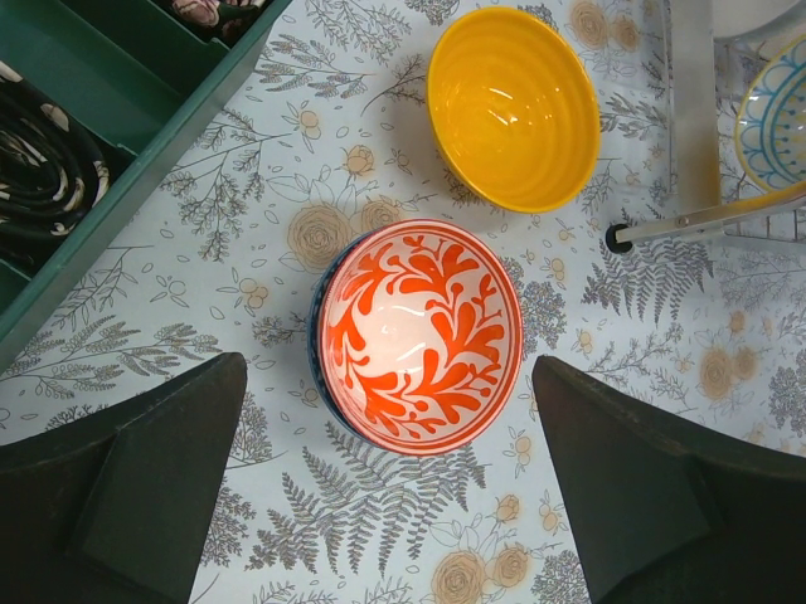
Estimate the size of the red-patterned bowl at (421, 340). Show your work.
Physical size ≈ 11.4 cm
Edge pixels: (420, 220), (420, 454)
Apparent size = 454 - 220 = 234 px
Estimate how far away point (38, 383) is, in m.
0.23
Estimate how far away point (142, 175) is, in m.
0.19
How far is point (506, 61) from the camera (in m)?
0.32
